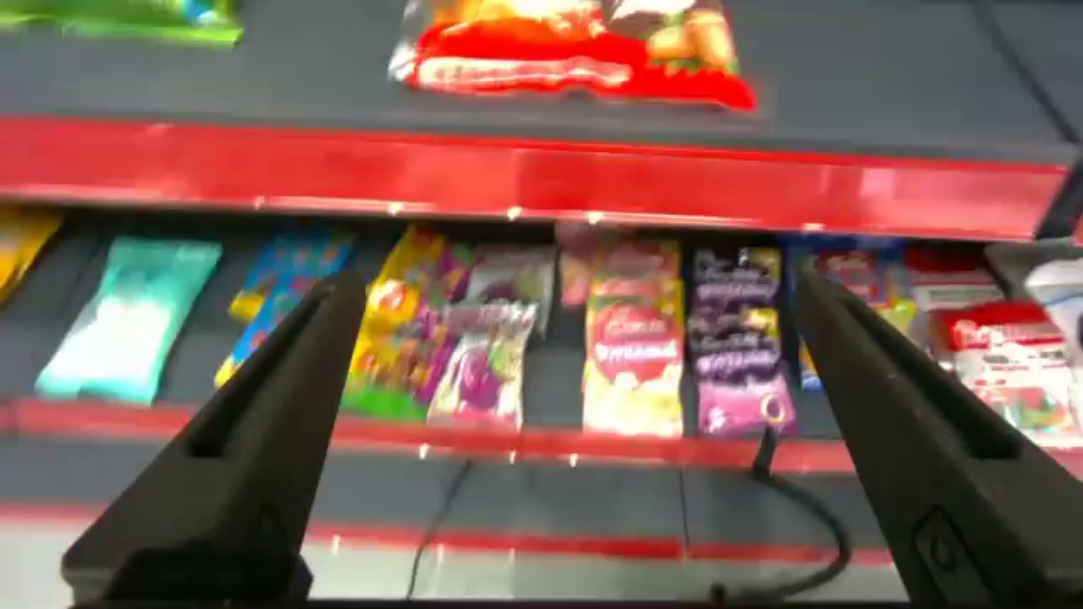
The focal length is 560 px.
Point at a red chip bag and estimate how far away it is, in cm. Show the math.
Location: (645, 49)
Edges: (415, 37), (734, 55)
Apparent size = √((734 − 415)² + (55 − 37)²) = 320 px
Real size ≈ 15.9 cm
Depth = focal length × real size / apparent size = 560 × 15.9 / 320 = 27.8 cm
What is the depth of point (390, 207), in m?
0.29
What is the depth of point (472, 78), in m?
0.28
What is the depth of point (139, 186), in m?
0.29
